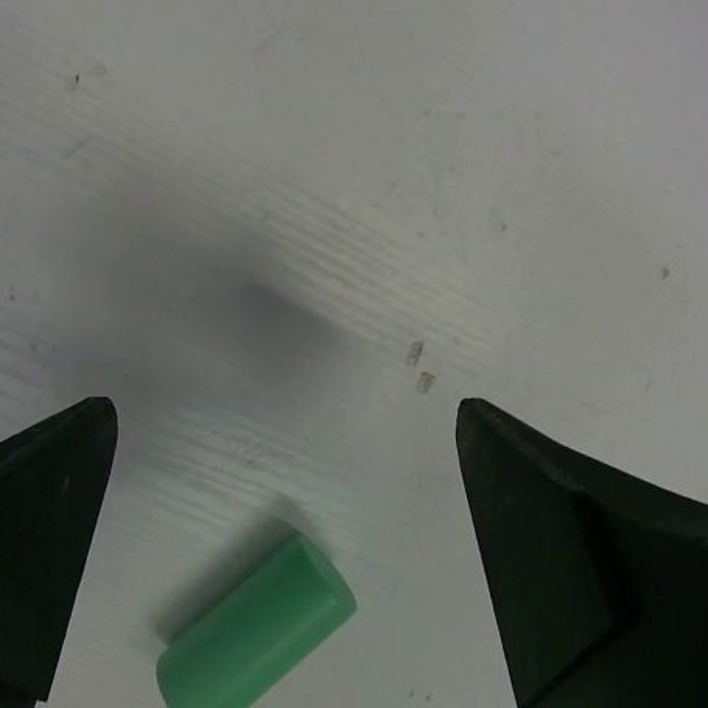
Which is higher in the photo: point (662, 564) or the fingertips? the fingertips
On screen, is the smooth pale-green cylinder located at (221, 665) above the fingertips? no
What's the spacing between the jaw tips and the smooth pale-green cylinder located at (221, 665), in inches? 3.5
